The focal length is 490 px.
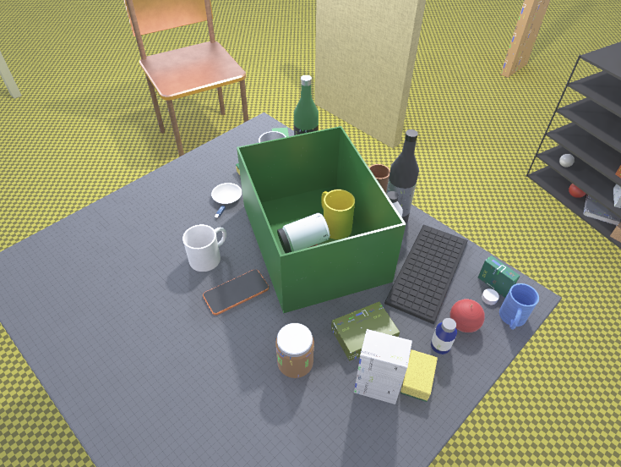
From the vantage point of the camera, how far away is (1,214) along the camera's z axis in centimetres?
241.2

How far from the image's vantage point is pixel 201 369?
1.113 m

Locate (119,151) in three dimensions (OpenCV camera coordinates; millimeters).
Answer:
(-1073, -463, 2755)

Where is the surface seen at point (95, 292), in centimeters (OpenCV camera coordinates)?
(-55.1, 15.0, 125.3)

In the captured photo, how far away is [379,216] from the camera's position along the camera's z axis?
1.249m

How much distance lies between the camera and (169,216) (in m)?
1.438

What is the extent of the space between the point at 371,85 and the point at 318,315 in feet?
5.849

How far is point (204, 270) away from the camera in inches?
51.05

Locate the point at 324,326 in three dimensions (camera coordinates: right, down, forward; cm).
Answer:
(3.5, 22.7, 119.1)

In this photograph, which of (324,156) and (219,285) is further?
(324,156)

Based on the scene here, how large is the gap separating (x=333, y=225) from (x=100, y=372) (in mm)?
675

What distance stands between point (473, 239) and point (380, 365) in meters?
1.526

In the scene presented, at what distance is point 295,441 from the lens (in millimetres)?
1007

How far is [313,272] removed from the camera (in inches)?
44.73

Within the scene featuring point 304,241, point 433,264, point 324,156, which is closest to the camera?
point 304,241

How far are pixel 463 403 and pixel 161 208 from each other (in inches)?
38.42

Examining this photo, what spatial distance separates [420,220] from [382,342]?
1.832ft

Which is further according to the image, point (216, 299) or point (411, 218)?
point (411, 218)

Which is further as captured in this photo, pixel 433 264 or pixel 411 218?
pixel 411 218

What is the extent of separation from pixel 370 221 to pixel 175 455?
729mm

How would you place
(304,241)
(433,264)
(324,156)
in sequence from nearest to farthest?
(304,241), (433,264), (324,156)

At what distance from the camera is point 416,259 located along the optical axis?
1.315 m

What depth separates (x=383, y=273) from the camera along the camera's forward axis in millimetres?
1239
